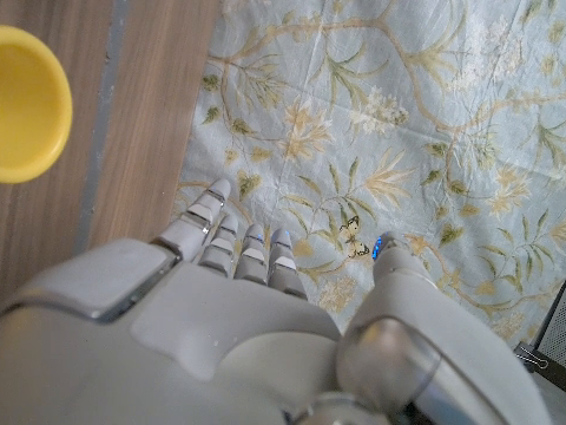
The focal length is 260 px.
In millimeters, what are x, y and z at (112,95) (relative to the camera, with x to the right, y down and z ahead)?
(-144, -92, 219)

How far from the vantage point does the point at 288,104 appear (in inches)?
18.83

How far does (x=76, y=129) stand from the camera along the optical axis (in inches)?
7.31

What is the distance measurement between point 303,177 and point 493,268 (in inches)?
18.26

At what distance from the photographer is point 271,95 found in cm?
47.2

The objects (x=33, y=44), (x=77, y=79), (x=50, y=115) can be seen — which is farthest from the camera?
(x=77, y=79)

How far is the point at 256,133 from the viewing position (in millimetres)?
485

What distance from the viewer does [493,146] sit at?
0.527m

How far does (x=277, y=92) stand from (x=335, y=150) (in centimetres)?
14.4

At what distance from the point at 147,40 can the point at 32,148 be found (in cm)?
18.5

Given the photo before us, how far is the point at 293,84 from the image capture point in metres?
0.472

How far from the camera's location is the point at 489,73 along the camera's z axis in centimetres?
49.6

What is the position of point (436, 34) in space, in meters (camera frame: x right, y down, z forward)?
(0.260, -0.278, 0.466)

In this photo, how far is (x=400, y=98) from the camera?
49.1cm

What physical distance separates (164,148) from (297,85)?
253 mm

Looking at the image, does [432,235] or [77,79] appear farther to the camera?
[432,235]

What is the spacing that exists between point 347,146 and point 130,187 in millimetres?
375

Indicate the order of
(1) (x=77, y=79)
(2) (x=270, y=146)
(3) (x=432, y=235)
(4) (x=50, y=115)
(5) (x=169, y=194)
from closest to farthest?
(4) (x=50, y=115), (1) (x=77, y=79), (5) (x=169, y=194), (2) (x=270, y=146), (3) (x=432, y=235)

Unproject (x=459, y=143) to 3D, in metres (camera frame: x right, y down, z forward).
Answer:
(0.332, -0.120, 0.515)

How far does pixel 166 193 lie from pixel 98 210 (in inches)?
7.28

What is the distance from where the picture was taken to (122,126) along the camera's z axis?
24.6 cm

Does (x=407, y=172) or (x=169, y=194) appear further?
(x=407, y=172)
